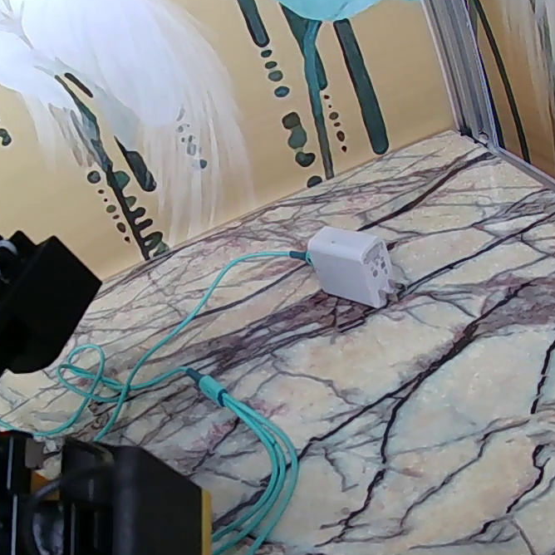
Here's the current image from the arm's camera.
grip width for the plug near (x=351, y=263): 0.06 meters
